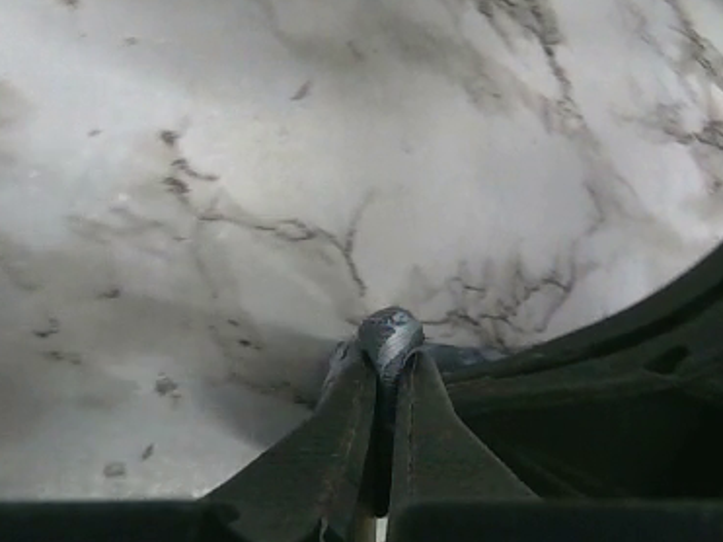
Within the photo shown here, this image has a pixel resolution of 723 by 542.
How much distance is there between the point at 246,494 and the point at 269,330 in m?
0.10

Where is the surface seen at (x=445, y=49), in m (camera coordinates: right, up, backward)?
(0.024, 0.062, -0.212)

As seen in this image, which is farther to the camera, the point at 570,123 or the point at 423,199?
the point at 570,123

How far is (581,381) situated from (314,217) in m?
0.07

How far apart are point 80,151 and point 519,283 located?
5.39 inches

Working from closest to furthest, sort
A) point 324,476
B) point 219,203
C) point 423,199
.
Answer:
point 324,476, point 219,203, point 423,199

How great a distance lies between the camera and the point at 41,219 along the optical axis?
15.3 cm

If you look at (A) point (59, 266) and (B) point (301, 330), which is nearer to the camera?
(A) point (59, 266)

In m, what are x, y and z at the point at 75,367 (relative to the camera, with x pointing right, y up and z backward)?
(-0.057, -0.019, -0.159)

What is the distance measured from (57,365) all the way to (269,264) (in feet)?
0.17

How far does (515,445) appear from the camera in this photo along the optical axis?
17.0 centimetres

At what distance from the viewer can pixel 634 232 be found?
0.908ft

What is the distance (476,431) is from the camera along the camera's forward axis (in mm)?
172

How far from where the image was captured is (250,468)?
0.09m

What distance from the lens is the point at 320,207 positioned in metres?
0.19

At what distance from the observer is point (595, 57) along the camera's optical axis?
0.834 ft

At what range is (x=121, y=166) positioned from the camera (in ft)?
0.53

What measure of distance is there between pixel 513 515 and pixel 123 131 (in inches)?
5.70

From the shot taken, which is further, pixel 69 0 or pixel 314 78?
pixel 314 78

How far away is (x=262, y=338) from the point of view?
0.605ft

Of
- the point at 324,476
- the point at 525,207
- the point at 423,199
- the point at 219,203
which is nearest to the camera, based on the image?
the point at 324,476

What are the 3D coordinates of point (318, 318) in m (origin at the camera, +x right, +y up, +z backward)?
(-0.010, -0.012, -0.194)

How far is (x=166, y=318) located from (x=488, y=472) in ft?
0.33
